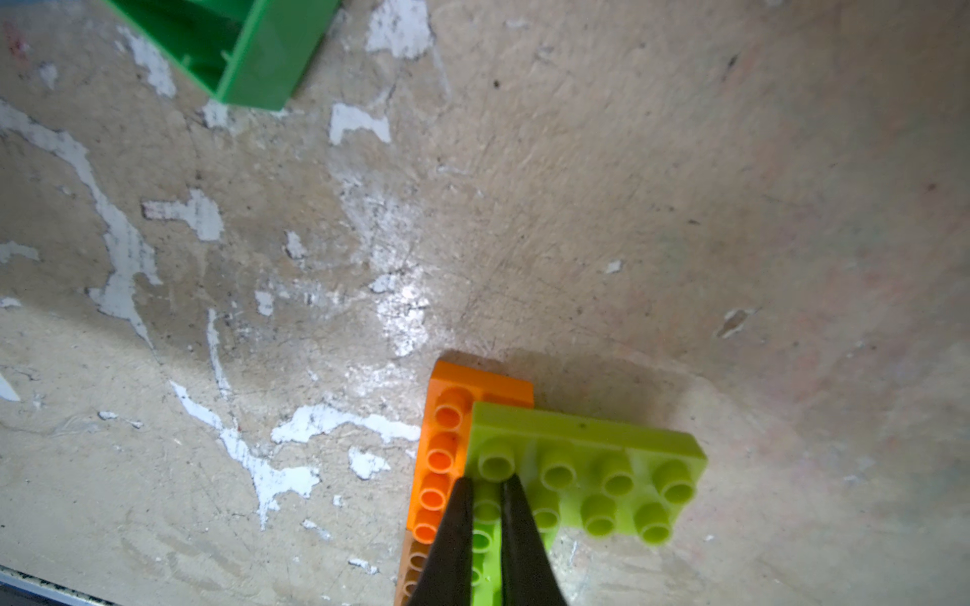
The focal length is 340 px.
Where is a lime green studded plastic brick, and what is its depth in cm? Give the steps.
Position in the image: (608, 476)
Endpoints: (466, 467), (687, 501)
Size in pixels = sqrt((687 - 466)^2 + (501 - 467)^2) = 224 px
Physical size ≈ 6.3 cm
Depth = focal length * physical size / size in pixels = 340 * 6.3 / 224 = 9.6 cm
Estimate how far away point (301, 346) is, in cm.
11.0
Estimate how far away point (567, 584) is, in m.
0.14
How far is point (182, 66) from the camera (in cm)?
6.2
